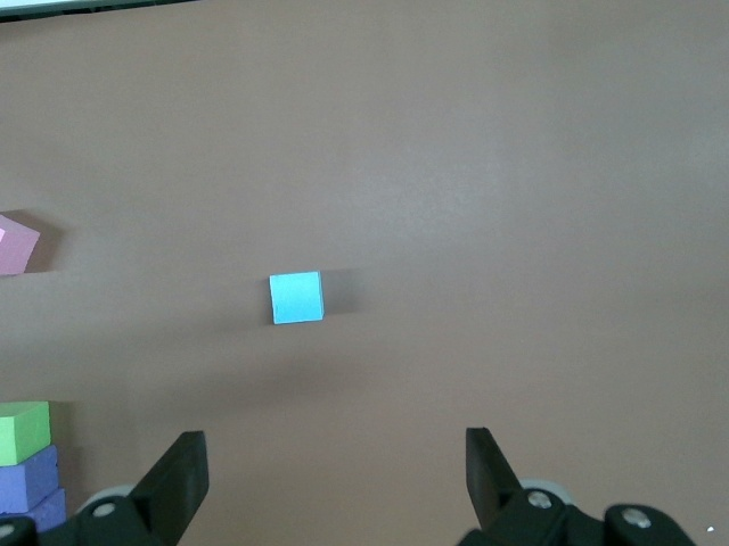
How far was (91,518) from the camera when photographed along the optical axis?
0.326ft

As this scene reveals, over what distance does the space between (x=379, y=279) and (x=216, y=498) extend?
37.6 centimetres

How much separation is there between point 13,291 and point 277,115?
1.379 feet

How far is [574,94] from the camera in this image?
58.9cm

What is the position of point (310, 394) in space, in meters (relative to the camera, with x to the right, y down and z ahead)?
(-0.077, 0.162, 0.599)

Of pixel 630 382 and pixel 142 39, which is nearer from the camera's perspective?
pixel 142 39

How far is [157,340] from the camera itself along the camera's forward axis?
1.927 feet

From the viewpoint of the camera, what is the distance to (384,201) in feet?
1.933

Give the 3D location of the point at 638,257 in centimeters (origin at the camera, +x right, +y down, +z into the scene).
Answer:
(37.4, -2.4, 60.4)

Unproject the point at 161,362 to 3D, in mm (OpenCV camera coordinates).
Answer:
(-277, 118, 589)

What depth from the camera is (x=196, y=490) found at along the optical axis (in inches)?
5.49

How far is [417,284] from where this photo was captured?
23.48 inches

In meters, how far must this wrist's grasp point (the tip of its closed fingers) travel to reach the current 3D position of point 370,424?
0.464

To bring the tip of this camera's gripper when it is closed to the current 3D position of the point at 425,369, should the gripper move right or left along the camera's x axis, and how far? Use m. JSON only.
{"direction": "right", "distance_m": 0.090}

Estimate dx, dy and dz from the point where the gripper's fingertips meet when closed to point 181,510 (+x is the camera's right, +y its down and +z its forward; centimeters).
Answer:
(-4.4, 1.0, -3.5)

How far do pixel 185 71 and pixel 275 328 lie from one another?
1.175ft

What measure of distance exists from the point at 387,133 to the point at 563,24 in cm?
27.8

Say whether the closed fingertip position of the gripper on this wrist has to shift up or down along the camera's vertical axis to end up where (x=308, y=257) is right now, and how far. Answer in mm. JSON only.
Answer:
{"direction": "up", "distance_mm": 83}

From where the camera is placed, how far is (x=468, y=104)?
0.586 meters

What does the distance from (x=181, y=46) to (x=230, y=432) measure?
1.700ft

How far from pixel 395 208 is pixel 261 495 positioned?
1.424ft

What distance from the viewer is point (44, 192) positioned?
57.3 centimetres

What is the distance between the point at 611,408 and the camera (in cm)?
61.4
